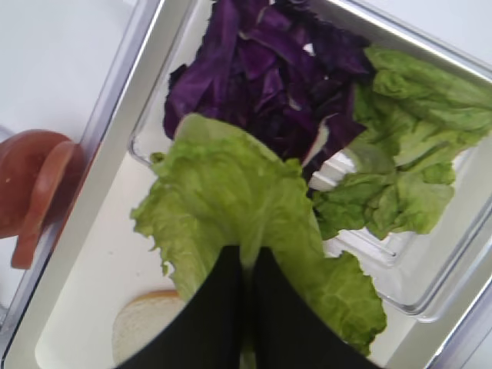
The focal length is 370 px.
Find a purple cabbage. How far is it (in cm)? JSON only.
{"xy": [254, 78], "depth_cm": 21.4}
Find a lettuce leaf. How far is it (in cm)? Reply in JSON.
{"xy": [223, 191], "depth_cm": 11.5}
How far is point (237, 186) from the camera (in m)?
0.114
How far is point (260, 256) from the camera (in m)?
0.108
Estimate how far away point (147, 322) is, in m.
0.276
